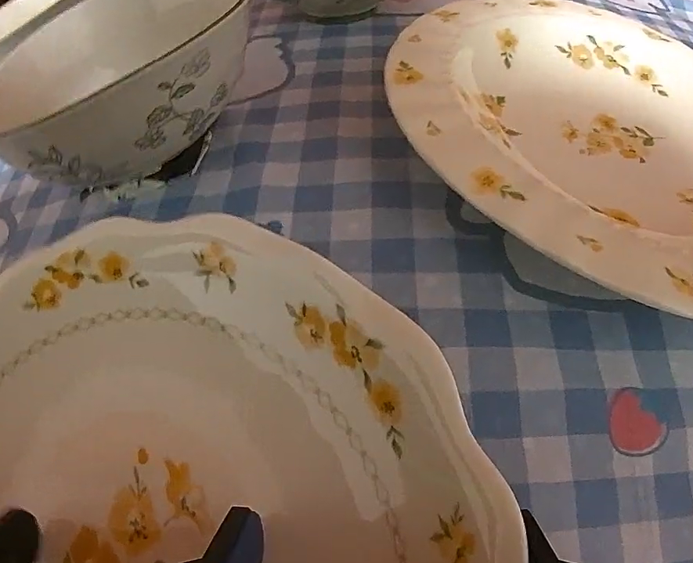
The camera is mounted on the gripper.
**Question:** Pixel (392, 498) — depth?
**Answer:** Approx. 11 centimeters

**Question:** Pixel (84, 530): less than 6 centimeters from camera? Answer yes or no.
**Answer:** No

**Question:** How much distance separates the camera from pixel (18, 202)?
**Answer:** Approx. 22 centimeters

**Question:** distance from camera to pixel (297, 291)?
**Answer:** Approx. 12 centimeters

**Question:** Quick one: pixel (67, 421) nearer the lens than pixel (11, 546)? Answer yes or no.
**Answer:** No

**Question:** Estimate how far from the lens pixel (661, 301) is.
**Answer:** Approx. 11 centimeters

